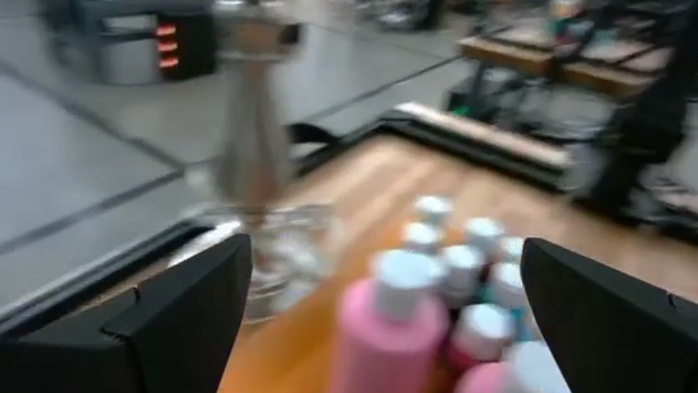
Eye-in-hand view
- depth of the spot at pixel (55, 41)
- 3.493 meters
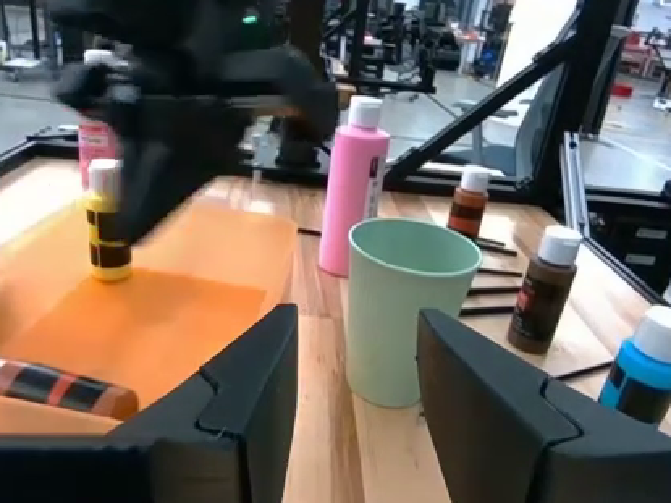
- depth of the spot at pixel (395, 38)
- 2.606 meters
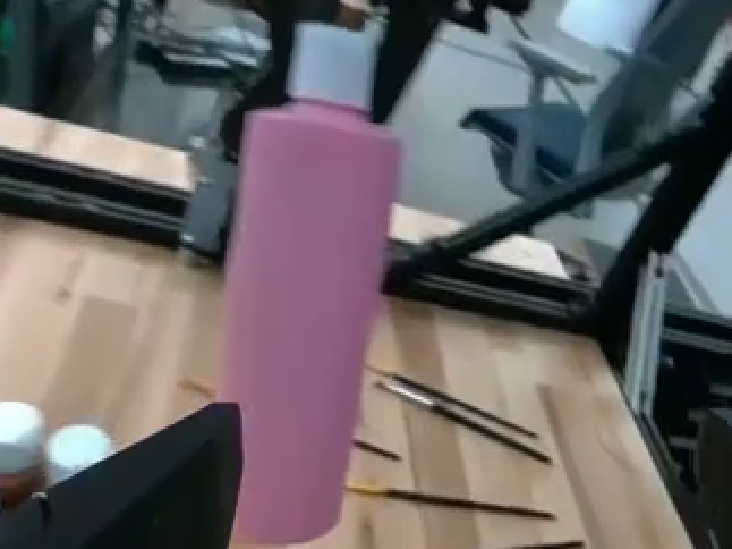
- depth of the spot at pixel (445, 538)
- 0.483 meters
